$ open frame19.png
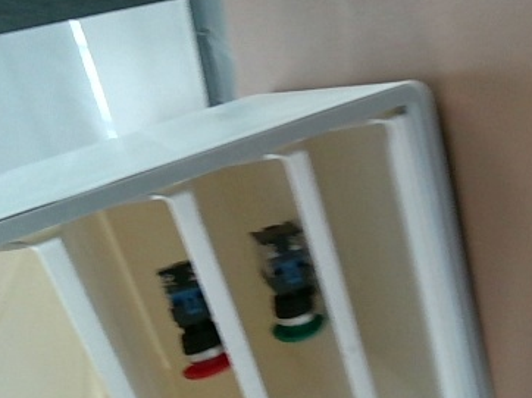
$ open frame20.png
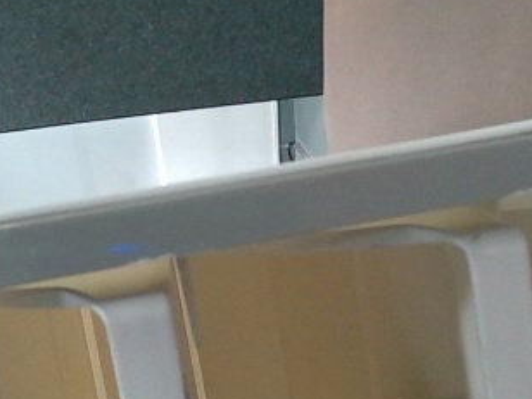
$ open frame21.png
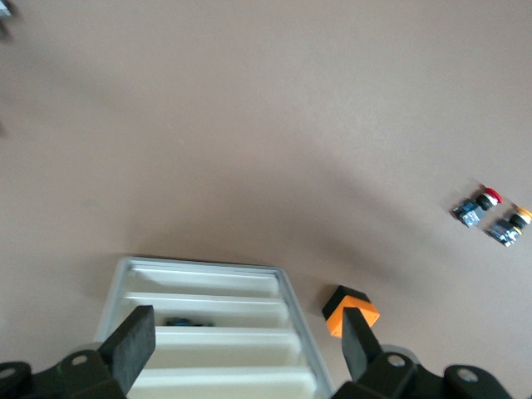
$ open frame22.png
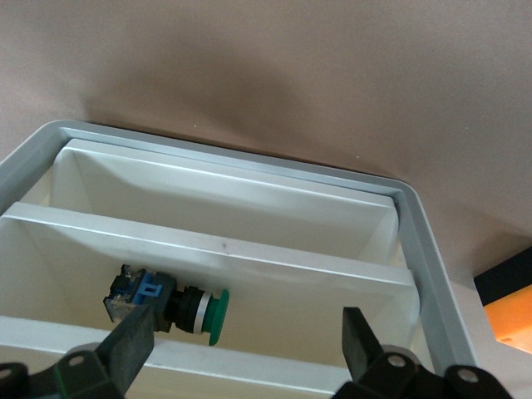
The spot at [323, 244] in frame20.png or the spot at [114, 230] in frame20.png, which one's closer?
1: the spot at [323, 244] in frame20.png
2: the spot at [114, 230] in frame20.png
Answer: 2
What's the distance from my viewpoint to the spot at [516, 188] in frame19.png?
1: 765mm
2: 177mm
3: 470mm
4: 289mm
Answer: 4
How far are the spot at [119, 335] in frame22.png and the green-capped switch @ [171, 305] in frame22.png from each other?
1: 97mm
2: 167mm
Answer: 1
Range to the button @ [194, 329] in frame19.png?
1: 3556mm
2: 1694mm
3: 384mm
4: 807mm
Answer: 3
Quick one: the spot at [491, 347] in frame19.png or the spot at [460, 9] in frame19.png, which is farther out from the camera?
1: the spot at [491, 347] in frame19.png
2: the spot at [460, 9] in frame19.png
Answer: 1
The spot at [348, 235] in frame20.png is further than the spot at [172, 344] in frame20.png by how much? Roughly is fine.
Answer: 23mm
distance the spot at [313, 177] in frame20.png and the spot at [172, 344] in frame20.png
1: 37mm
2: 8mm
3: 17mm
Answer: 1
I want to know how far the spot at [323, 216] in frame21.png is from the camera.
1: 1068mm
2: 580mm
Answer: 2
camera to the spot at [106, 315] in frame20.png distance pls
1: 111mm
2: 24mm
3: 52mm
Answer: 1
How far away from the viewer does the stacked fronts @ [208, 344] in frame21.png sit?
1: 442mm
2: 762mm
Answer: 1
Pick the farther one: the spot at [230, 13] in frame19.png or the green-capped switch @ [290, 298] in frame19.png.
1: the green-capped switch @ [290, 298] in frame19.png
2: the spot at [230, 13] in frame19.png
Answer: 2
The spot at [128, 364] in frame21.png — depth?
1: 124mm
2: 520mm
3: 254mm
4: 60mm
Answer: 1
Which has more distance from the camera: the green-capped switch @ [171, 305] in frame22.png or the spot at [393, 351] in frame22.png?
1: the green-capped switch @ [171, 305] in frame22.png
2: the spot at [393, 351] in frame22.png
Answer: 1
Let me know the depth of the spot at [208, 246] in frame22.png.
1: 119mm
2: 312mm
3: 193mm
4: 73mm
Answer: 3
